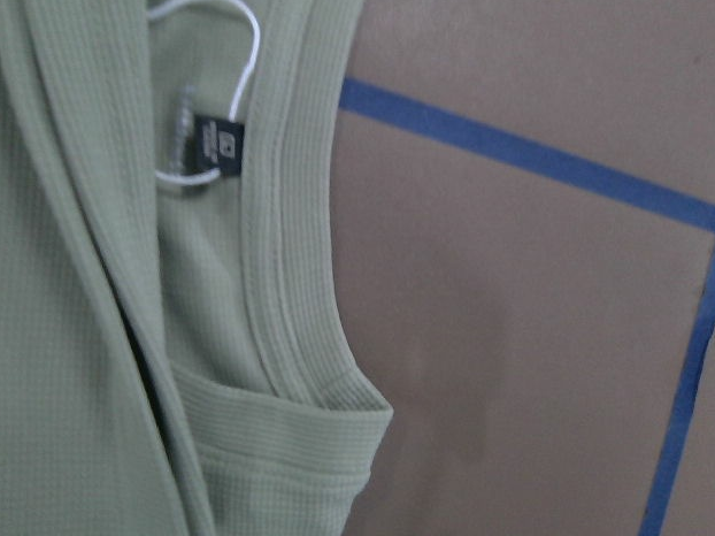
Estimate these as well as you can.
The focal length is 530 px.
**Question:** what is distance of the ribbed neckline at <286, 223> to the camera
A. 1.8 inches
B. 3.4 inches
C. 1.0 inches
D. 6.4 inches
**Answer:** D.

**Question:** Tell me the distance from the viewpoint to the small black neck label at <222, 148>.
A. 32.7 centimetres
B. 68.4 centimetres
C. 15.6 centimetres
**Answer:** C.

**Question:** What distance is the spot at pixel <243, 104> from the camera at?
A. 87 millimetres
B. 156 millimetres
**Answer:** B.

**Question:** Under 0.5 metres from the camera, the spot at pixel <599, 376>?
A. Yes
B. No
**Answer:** A.

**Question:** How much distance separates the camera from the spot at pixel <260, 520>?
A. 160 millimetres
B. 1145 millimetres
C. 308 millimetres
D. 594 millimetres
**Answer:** A.

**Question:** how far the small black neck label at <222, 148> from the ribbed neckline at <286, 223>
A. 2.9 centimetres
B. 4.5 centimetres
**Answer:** A.

